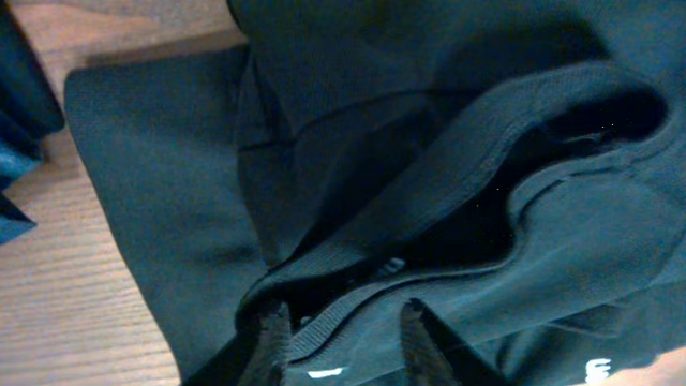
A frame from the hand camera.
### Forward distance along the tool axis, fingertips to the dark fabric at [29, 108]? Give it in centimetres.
5.5 centimetres

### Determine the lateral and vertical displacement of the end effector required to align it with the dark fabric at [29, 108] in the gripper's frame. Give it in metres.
0.114 metres left, 0.045 metres up

